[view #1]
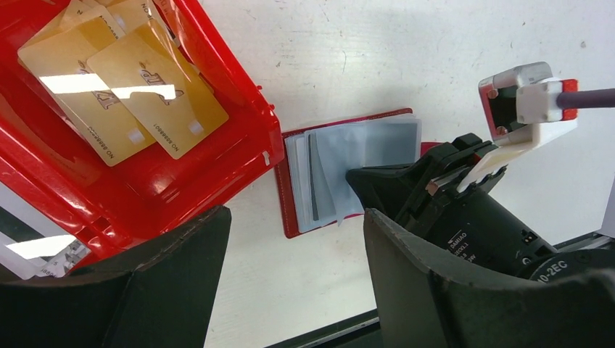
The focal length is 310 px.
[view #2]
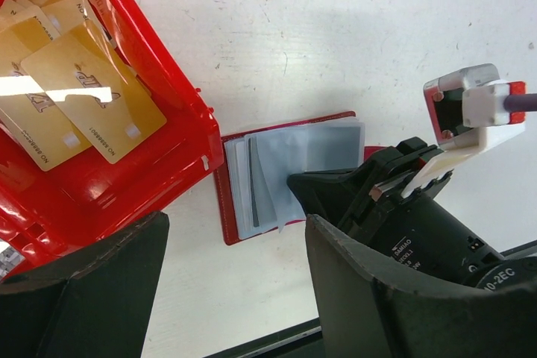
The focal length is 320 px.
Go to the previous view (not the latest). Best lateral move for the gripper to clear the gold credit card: right.
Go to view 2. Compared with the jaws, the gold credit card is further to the left in the image.
